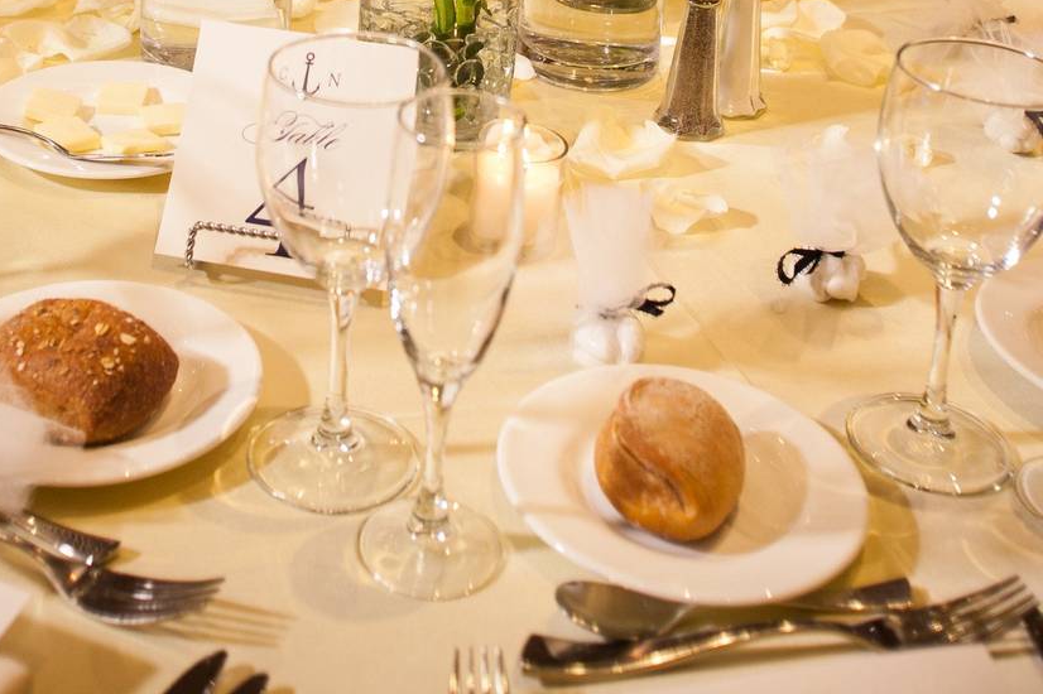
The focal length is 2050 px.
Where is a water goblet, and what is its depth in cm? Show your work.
Location: (448, 319)
Endpoints: (429, 599), (464, 92)
Span in pixels = √((464 − 429)² + (599 − 92)²) = 508 px
Real span ≈ 21.3 cm
Distance = focal length × real span ÷ span in pixels = 2050 × 21.3 ÷ 508 = 86.0 cm
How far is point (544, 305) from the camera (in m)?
1.14
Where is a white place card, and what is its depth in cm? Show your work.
Location: (236, 133)
Endpoints: (155, 244), (403, 47)
Span in pixels = √((403 − 155)² + (244 − 47)²) = 317 px
Real span ≈ 17.6 cm
Distance = focal length × real span ÷ span in pixels = 2050 × 17.6 ÷ 317 = 113.8 cm
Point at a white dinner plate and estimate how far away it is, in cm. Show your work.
Location: (744, 549)
Endpoints: (496, 453), (865, 531)
Span in pixels = √((865 − 496)² + (531 − 453)²) = 377 px
Real span ≈ 17.1 cm
Distance = focal length × real span ÷ span in pixels = 2050 × 17.1 ÷ 377 = 93.0 cm
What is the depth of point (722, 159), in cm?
133.7
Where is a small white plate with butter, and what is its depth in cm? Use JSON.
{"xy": [86, 114], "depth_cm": 128.8}
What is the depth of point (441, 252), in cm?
85.3
